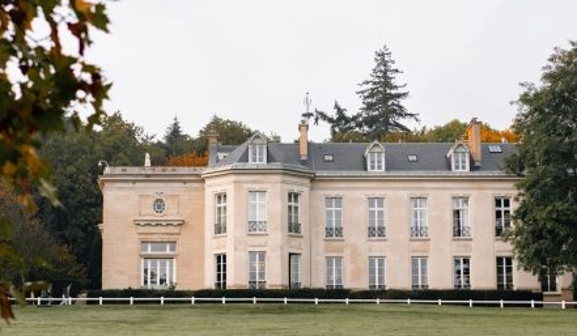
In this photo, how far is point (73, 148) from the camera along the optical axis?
69.4 metres

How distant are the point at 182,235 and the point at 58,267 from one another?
6460mm

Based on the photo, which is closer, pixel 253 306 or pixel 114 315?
pixel 114 315

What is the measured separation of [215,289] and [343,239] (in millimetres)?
7636

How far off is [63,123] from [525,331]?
23.9 meters

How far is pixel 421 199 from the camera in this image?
182 ft

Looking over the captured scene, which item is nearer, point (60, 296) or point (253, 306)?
point (253, 306)

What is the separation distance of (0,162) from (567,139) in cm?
4440

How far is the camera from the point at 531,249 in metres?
47.5

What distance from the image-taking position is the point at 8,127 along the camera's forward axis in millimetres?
4585

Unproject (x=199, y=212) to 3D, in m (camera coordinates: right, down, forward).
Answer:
(-3.99, 1.99, 54.76)

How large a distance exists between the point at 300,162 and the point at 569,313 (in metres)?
18.6

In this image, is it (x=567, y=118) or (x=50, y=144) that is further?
(x=50, y=144)

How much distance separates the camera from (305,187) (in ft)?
178

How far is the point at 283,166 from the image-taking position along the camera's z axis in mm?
52709

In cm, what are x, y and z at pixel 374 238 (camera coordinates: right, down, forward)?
(391, 319, 5522)

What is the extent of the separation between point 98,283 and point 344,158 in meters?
17.1

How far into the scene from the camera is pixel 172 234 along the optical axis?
180 feet

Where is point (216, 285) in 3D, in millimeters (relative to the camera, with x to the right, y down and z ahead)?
(-3152, 5156, 53559)

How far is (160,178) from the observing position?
5456 cm

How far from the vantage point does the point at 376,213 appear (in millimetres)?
55407

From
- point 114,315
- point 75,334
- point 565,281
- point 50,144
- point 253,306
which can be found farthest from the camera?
point 50,144

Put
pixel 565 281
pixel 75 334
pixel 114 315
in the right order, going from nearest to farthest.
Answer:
pixel 75 334 < pixel 114 315 < pixel 565 281
